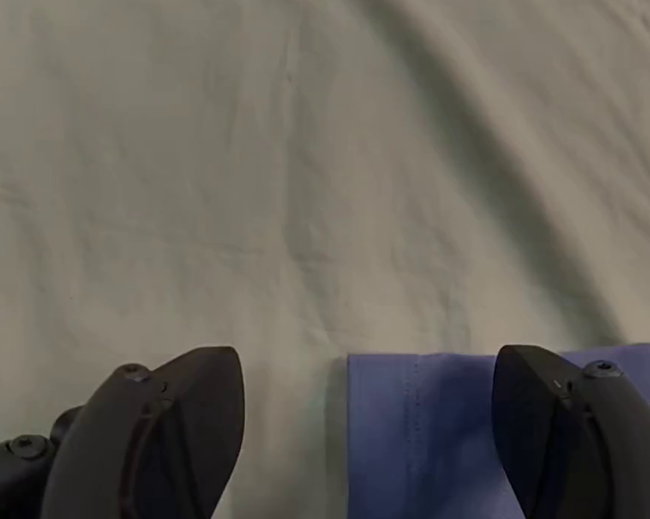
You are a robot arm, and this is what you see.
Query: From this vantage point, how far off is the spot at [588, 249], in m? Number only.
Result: 0.12
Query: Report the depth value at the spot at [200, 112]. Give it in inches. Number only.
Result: 6
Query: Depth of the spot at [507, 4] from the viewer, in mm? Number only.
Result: 166
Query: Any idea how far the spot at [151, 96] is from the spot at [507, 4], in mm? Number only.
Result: 171
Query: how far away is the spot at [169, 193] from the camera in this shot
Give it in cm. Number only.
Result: 13
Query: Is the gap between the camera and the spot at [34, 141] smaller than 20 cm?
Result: Yes
